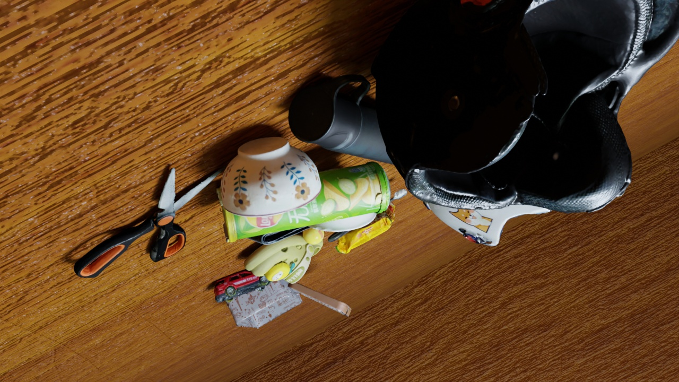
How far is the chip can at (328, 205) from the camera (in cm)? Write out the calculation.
Edge pixels: (224, 218), (390, 185)
Physical span parallel to the image plane ~ 22.0 cm
Span in the image = sqrt((390 - 224)**2 + (218 - 185)**2) = 169 px
Focal length ~ 490 px
Depth = focal length * physical span / span in the image = 490 * 22.0 / 169 = 63.8 cm
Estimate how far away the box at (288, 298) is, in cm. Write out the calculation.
Edge pixels: (235, 321), (349, 306)
Physical span parallel to the image plane ~ 26.1 cm
Span in the image = sqrt((349 - 235)**2 + (321 - 306)**2) = 115 px
Depth = focal length * physical span / span in the image = 490 * 26.1 / 115 = 111.2 cm
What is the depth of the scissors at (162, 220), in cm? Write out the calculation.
Edge pixels: (76, 273), (220, 171)
Physical span parallel to the image plane ~ 22.1 cm
Span in the image = sqrt((220 - 76)**2 + (273 - 171)**2) = 176 px
Depth = focal length * physical span / span in the image = 490 * 22.1 / 176 = 61.5 cm
